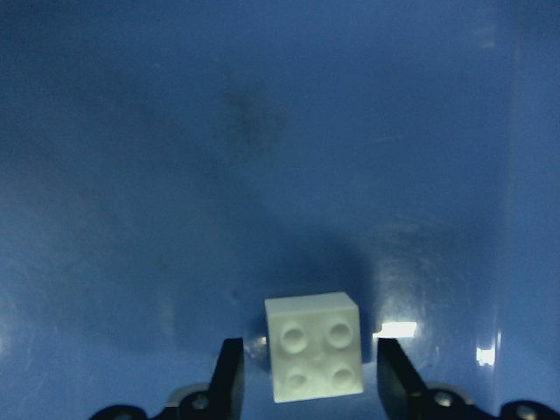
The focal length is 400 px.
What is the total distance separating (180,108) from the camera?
15.4 cm

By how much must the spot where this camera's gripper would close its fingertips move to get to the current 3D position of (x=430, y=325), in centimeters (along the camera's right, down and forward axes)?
(5.0, -1.0, 1.0)

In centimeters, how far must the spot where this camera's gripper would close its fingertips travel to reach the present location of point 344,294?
2.7

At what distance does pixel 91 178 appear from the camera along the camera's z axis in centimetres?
15.3

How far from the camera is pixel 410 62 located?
6.33 inches

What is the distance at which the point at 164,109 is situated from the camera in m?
0.153

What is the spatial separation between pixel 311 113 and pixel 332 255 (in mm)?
57

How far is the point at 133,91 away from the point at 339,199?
8.9 centimetres

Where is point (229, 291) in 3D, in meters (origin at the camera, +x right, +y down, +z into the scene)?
(-0.022, 0.033, 0.161)

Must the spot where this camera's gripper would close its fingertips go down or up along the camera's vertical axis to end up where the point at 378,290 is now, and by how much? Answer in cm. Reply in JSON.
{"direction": "up", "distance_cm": 2.5}

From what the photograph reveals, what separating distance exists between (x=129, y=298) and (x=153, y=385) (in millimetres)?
37

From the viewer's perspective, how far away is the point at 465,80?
0.535ft

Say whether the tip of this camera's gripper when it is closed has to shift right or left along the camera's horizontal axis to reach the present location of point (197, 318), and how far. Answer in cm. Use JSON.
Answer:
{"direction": "left", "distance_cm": 4.6}

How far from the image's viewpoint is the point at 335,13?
0.157 m

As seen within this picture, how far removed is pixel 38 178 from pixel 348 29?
0.429 feet

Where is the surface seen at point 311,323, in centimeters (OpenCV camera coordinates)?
(1.0, 4.1, 14.6)

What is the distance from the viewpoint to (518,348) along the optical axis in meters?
0.172

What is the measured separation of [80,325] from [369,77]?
0.489 feet

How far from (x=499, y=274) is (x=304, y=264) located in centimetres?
8.3

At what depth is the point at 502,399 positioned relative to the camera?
17.6 centimetres

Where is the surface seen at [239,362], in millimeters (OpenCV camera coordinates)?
(-15, 53, 139)

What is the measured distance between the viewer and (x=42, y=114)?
15.0 centimetres

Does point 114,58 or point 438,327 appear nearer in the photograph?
point 114,58
